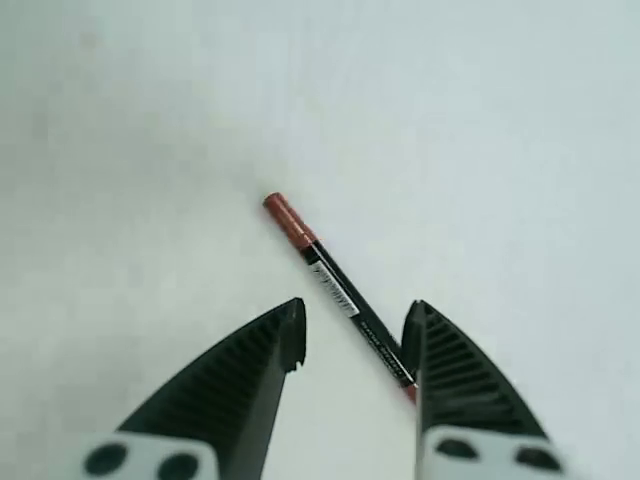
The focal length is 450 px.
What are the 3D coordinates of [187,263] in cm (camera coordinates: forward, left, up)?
(22.3, 6.2, -1.5)

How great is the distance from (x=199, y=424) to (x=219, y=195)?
0.146 metres

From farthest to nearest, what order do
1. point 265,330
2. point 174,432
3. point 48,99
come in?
1. point 48,99
2. point 265,330
3. point 174,432

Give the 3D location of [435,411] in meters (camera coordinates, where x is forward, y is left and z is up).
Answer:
(0.085, -0.023, -0.034)

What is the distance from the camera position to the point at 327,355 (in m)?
0.243

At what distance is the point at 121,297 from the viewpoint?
218 mm

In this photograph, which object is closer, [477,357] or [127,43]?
[477,357]

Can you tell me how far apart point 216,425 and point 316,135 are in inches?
6.64

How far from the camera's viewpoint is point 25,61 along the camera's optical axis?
7.68 inches

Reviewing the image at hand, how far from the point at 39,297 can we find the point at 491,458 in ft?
0.672

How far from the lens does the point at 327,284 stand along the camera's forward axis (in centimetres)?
23.2

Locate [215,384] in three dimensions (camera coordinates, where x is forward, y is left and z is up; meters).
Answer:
(0.101, 0.022, -0.034)

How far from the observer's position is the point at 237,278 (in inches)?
9.02

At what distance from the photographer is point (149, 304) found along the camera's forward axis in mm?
221

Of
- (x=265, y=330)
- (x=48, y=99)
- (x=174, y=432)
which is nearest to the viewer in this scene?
(x=174, y=432)

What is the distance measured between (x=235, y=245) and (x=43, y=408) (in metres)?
0.116

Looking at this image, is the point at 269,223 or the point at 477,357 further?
the point at 269,223

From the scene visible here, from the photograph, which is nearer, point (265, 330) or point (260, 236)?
point (265, 330)

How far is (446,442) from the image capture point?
77 mm

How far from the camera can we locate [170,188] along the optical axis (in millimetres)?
218

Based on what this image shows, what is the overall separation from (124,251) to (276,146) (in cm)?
8.9

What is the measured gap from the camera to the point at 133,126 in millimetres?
211

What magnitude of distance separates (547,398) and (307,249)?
193 mm
